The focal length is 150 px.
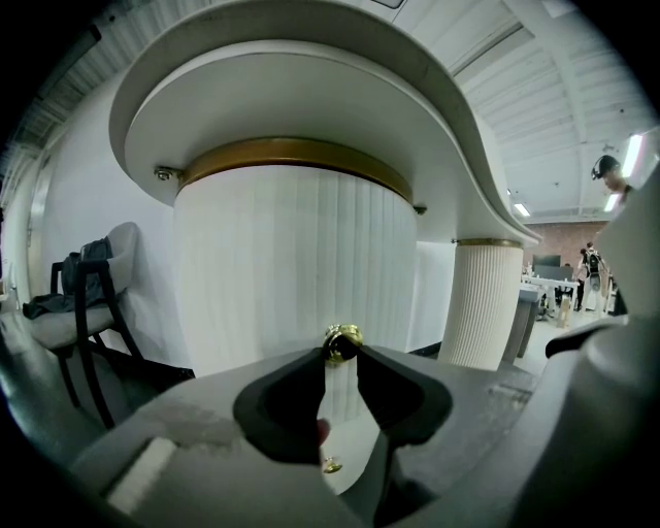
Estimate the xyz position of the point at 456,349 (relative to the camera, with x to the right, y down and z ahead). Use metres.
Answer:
(0.490, 0.318, 0.481)

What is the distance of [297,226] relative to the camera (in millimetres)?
101

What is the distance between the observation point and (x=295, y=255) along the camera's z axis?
10.2 centimetres

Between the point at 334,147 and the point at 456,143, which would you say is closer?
the point at 456,143

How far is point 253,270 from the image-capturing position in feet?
0.319

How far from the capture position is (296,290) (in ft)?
0.340

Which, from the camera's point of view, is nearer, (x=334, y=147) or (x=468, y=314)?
(x=334, y=147)

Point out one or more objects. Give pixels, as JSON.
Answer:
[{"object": "gold knob", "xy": [342, 339]}]

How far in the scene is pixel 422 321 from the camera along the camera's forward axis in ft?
2.748

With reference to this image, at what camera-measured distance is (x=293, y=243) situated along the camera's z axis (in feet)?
0.331

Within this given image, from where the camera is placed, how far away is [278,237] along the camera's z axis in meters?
0.099

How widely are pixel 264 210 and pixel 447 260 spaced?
1.069 m

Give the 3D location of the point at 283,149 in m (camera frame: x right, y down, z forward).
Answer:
(-0.036, -0.087, 0.093)

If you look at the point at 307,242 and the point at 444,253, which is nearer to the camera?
the point at 307,242

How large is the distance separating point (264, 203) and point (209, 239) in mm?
46

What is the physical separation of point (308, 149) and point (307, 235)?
6.5 cm

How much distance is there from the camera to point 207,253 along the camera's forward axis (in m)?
0.091

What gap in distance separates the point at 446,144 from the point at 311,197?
0.098 metres
